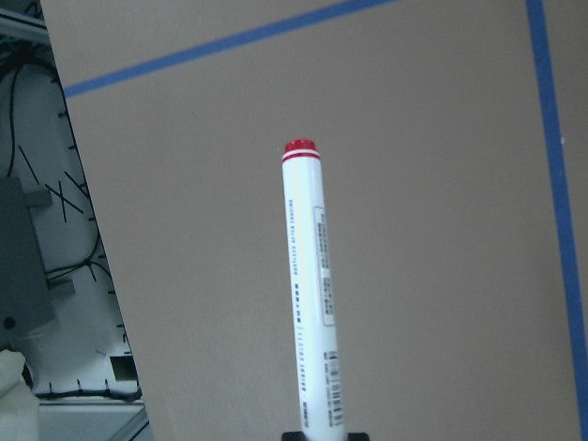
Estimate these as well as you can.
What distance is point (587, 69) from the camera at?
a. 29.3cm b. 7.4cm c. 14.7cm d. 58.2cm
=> a
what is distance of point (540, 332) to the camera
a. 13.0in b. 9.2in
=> a
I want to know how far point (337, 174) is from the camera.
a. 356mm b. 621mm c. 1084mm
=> a
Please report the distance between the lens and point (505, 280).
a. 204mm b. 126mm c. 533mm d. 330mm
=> d
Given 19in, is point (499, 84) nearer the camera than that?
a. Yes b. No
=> a
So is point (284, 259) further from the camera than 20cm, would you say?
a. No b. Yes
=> b
